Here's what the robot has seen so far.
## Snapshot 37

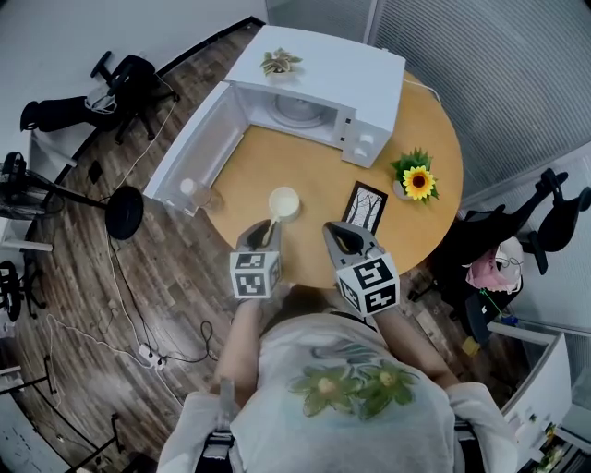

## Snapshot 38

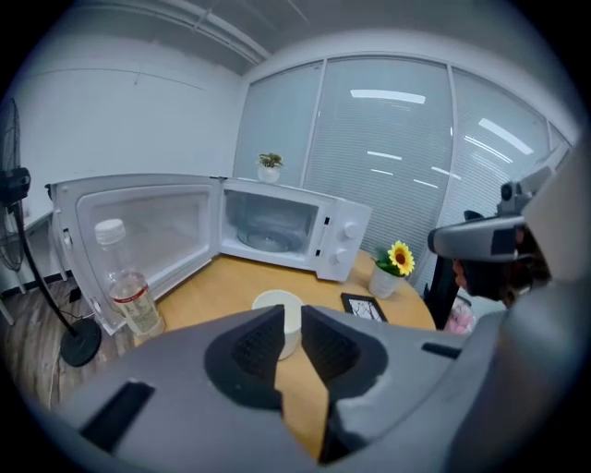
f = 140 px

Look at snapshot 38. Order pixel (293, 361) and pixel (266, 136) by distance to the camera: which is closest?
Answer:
pixel (293, 361)
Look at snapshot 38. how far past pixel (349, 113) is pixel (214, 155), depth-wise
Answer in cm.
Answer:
62.1
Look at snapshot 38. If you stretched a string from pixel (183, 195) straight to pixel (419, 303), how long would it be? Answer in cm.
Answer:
77.8
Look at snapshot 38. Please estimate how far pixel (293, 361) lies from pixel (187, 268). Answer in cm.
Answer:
31.3
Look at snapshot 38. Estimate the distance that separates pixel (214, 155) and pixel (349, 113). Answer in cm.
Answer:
158.4
